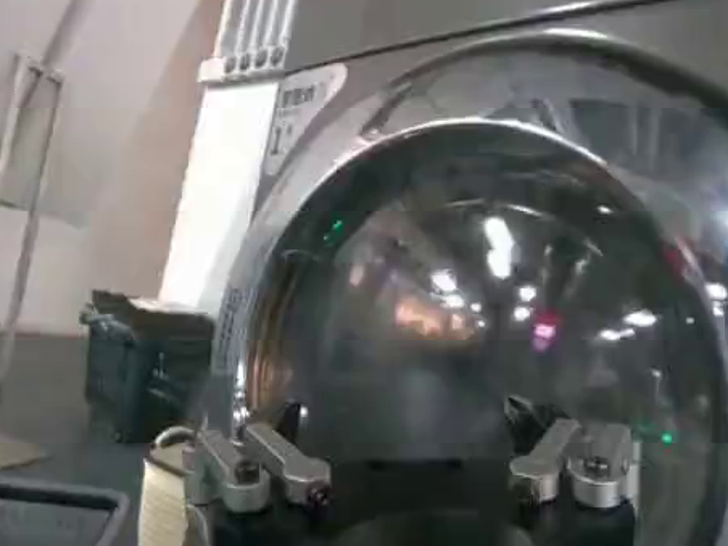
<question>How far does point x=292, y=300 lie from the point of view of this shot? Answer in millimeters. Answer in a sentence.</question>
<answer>Measured from the camera, point x=292, y=300 is 499 millimeters away.</answer>
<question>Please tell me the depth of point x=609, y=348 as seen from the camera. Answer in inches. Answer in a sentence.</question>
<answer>Point x=609, y=348 has a depth from the camera of 13.5 inches.</answer>
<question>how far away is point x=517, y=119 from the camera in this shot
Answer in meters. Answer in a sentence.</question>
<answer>The z-distance from the camera to point x=517, y=119 is 0.370 meters.</answer>
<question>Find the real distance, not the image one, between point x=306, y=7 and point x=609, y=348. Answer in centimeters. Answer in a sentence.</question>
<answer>Going straight from point x=306, y=7 to point x=609, y=348 covers 48.3 centimeters.</answer>
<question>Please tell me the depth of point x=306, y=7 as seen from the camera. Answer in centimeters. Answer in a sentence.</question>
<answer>The range from the camera to point x=306, y=7 is 59.2 centimeters.</answer>
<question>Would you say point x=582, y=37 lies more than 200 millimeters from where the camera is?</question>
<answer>Yes.</answer>
